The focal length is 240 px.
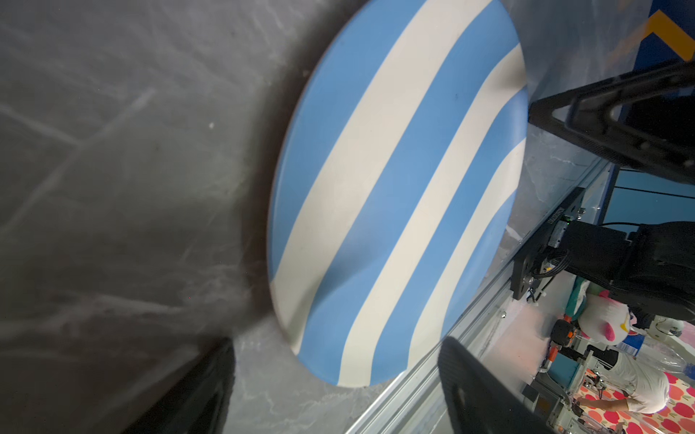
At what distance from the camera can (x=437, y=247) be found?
0.16m

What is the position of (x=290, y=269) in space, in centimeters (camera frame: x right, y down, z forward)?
(-1.9, 2.0, 9.4)

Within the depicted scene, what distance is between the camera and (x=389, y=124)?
10.4 cm

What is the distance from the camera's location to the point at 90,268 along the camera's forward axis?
0.217 ft

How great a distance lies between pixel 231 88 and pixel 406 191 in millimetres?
87

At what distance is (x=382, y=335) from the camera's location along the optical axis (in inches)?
5.77

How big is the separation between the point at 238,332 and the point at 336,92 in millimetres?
94

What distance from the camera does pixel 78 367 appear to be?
0.07m

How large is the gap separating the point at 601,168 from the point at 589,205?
6.3 cm

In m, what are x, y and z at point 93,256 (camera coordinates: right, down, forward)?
(-0.066, 0.011, 0.066)

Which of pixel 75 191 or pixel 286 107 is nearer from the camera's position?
pixel 75 191

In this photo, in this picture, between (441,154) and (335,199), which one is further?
(441,154)

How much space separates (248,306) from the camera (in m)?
0.10

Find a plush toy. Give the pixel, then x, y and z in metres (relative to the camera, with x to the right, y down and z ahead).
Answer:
(605, 319), at (0.646, 0.241, 0.588)

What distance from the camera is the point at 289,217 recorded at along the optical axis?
87mm

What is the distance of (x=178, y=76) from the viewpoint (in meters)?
0.07

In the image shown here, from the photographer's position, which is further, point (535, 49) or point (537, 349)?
point (537, 349)

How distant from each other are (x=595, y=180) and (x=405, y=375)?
1.601 feet
